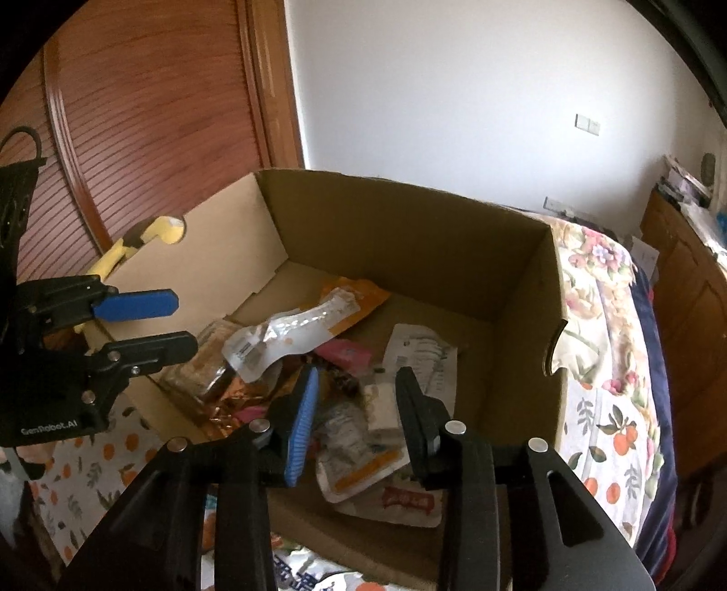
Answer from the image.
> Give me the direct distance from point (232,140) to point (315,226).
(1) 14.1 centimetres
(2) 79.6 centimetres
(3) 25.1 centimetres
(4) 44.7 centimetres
(2) 79.6 centimetres
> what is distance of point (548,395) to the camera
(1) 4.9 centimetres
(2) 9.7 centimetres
(2) 9.7 centimetres
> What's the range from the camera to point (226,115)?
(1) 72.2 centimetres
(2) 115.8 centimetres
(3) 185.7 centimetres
(1) 72.2 centimetres
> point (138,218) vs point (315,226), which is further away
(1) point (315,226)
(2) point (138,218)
(2) point (138,218)
